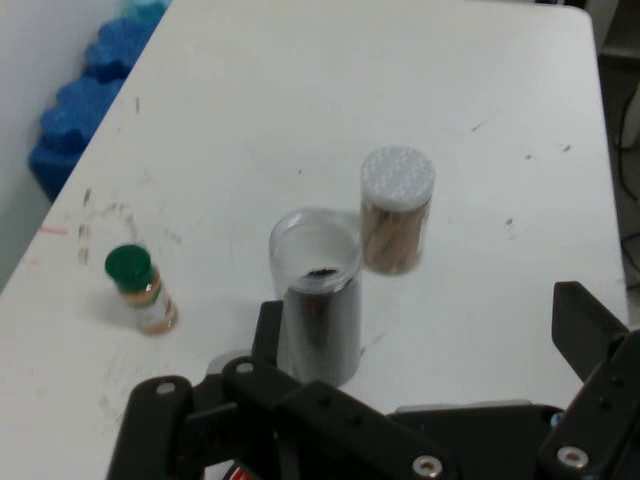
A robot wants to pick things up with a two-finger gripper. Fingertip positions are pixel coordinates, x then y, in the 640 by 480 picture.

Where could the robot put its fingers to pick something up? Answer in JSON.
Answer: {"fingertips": [[104, 297], [171, 265]]}

